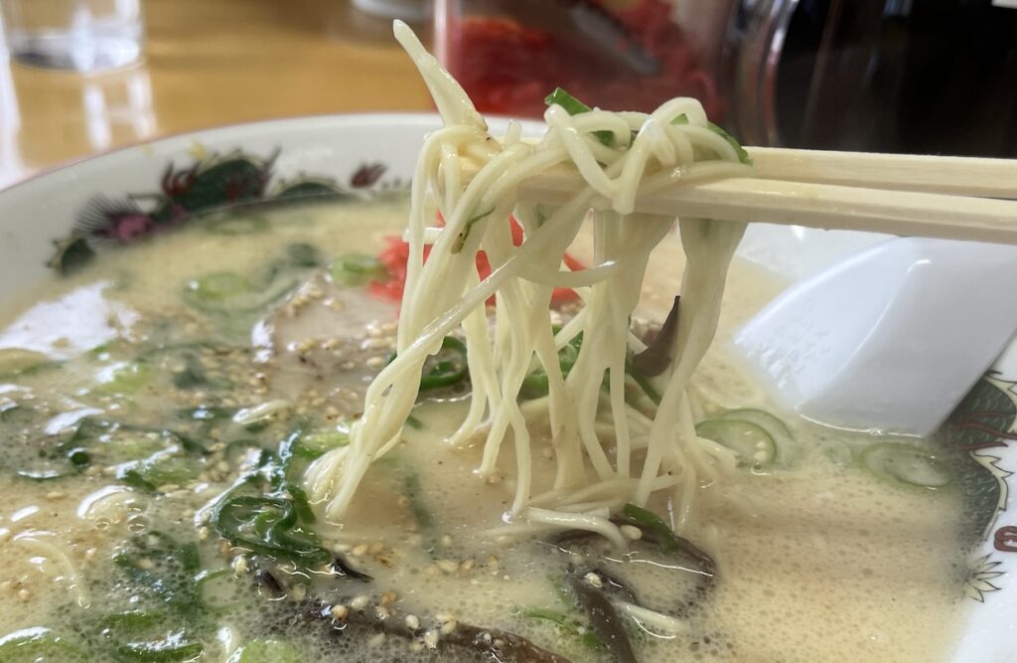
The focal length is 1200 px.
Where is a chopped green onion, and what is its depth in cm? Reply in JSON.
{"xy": [267, 529], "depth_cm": 19.1}
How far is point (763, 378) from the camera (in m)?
0.240
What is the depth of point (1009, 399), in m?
0.220
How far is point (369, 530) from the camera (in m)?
0.197
